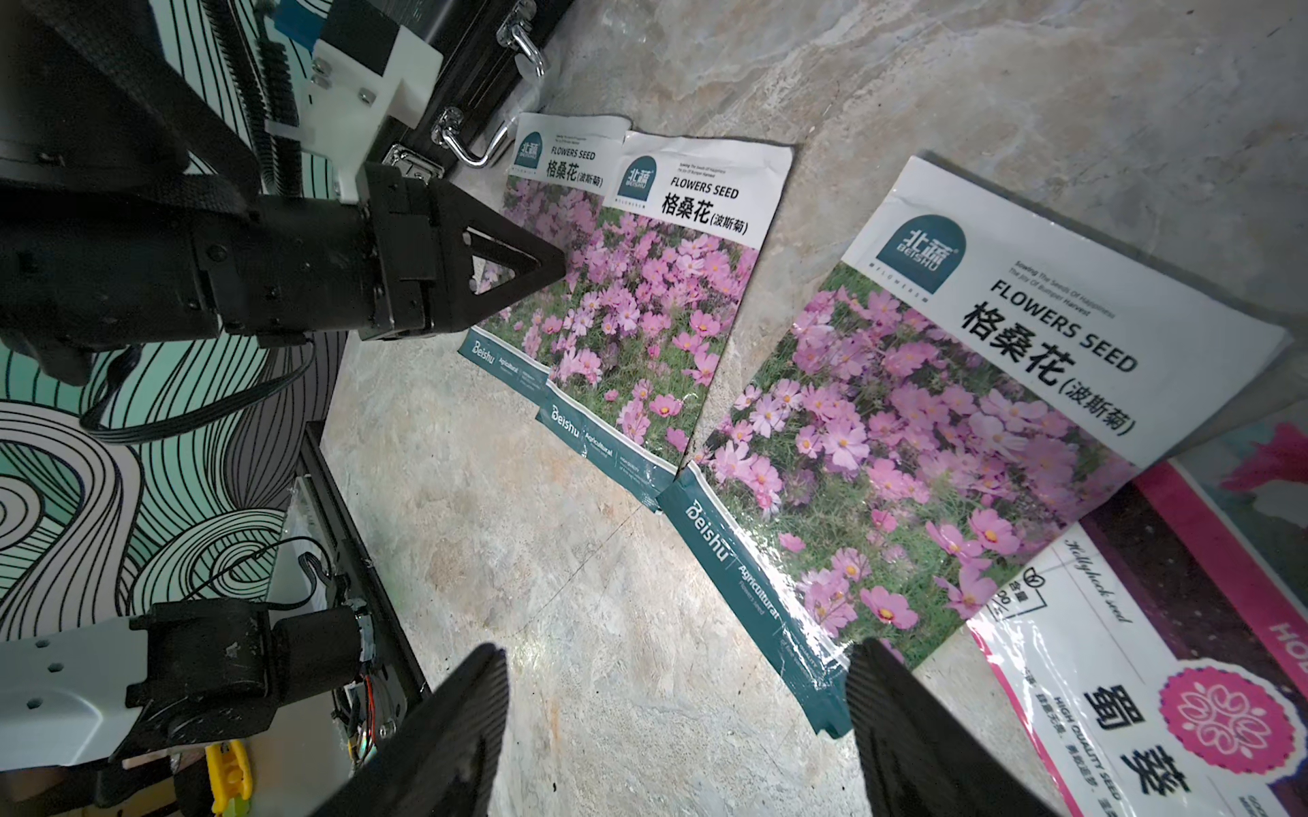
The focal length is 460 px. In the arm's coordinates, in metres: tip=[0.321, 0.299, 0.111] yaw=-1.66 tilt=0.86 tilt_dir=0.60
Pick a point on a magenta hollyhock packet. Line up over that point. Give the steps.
Magenta hollyhock packet: pixel (1166, 672)
Spot straight below the gripper: (821, 584)
Offset right in the picture ≈ 0.089 m
Offset up in the picture ≈ -0.011 m
Picture right, in the arm's axes = (cos(yaw), sin(yaw)) = (cos(-1.66), sin(-1.66)) = (-0.089, -0.996)
Picture up, in the arm's axes = (-sin(yaw), cos(yaw)) = (0.996, -0.089)
Move = offset right * picture right + offset up * picture up = 0.089 * (-0.089, -0.996) + (-0.011) * (0.996, -0.089) = (-0.019, -0.088) m
Target = tip + move = (0.321, 0.299) + (-0.019, -0.088) = (0.302, 0.211) m
Length of the move = sqrt((-0.019)^2 + (-0.088)^2) = 0.090 m
Lined up before moving (within 0.02 m)? 0.090 >= 0.02, so no
